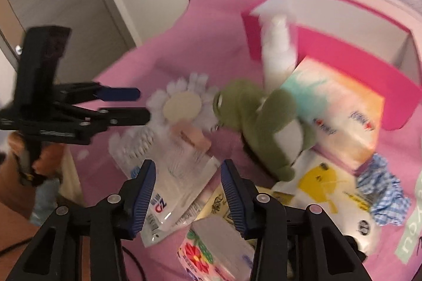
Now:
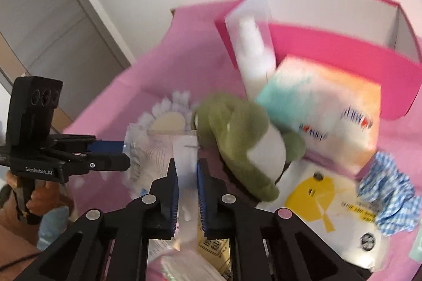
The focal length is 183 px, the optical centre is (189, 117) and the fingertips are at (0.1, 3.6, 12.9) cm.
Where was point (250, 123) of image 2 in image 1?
[281, 109]
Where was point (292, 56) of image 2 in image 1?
[311, 58]
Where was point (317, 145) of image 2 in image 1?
[325, 139]
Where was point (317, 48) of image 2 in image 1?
[335, 55]
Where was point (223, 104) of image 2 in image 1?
[252, 89]
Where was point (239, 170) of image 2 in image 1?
[262, 150]
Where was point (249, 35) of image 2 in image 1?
[279, 32]
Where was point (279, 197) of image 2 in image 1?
[294, 178]
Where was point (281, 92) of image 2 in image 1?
[300, 87]
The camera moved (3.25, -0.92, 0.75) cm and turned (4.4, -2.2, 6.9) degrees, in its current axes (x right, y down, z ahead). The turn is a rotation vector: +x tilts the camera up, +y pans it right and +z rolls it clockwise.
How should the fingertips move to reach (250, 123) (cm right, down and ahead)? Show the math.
Same point in image 1: (281, 109)
Lens distortion: too large to triangulate
Depth: about 11.0 cm
Right of the camera: about 3.9 cm
Down from the camera: about 0.4 cm
From the fingertips = (right, down, depth) - fingertips = (3.9, 0.4, 11.0) - (0.1, 3.6, 12.9) = (3.8, -3.2, -1.9) cm
Would the fingertips close on that exact spot? no
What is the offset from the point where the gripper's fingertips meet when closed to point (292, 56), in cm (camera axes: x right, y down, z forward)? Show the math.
Same point in image 1: (311, 58)
Lens distortion: too large to triangulate
Depth: about 17.8 cm
Right of the camera: about 12.0 cm
Down from the camera: about -7.0 cm
From the fingertips = (right, down, depth) - fingertips = (12.0, -7.0, 17.8) - (0.1, 3.6, 12.9) = (11.9, -10.6, 4.9) cm
Would the fingertips close on that exact spot? no
